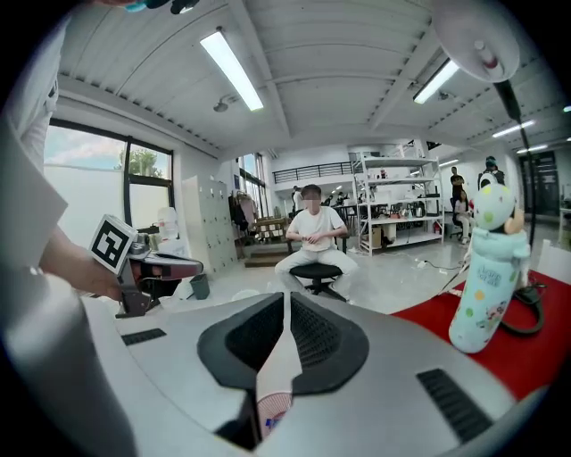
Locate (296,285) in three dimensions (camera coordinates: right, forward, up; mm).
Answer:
(83, 1296, -592)

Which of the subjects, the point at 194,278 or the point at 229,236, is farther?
the point at 229,236

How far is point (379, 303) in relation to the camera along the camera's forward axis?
3.611ft

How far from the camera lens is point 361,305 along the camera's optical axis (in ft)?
3.78

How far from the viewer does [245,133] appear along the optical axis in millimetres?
2566

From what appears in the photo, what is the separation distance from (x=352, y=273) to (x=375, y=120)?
10.243 ft

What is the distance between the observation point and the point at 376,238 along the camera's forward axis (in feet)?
7.38

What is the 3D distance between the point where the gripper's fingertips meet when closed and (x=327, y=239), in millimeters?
1271

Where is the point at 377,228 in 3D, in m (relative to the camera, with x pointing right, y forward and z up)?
(1.642, 2.208, -0.041)

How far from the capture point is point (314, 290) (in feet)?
4.58

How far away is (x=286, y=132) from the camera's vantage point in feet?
8.09

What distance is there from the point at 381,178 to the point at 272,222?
8.846 feet

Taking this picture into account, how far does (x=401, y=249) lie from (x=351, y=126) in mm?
2949

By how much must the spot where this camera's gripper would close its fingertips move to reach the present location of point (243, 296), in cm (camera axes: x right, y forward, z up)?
(-45.6, 113.8, -66.3)

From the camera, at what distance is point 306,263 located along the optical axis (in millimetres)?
1310

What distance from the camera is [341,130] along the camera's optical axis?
258.2 cm

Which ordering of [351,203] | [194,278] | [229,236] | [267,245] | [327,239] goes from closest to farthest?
[327,239] → [194,278] → [229,236] → [267,245] → [351,203]

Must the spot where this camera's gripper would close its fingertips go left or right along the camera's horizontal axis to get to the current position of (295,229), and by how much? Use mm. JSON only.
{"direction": "right", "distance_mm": 83}

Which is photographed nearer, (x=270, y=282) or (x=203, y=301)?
(x=203, y=301)

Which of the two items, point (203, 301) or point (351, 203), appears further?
point (351, 203)

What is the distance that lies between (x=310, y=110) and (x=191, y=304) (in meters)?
3.71

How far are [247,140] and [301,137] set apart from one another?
1304 millimetres

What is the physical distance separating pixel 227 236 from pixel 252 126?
2366 millimetres

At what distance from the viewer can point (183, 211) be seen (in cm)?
206.6

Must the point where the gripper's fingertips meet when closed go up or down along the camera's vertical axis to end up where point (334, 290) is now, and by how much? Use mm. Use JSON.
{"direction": "down", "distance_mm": 614}

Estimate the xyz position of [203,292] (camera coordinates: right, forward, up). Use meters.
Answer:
(-1.177, 1.581, -0.913)

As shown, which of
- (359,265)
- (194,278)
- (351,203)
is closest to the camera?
(194,278)
